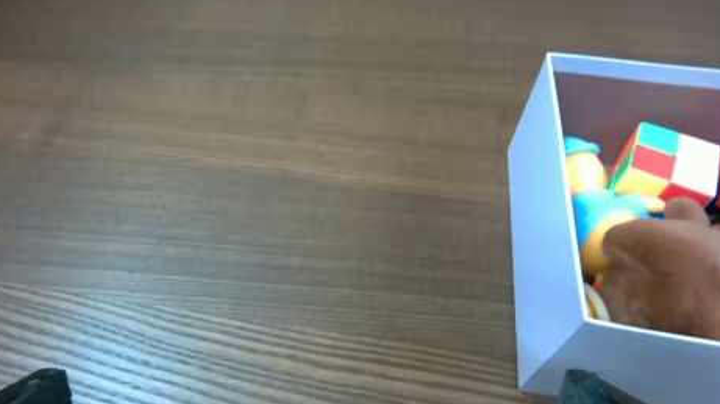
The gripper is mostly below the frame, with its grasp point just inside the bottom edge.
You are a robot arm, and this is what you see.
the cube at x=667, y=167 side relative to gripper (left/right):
Right.
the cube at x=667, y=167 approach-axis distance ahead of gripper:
227 mm.
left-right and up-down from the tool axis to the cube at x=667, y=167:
221 mm to the right / 40 mm down.
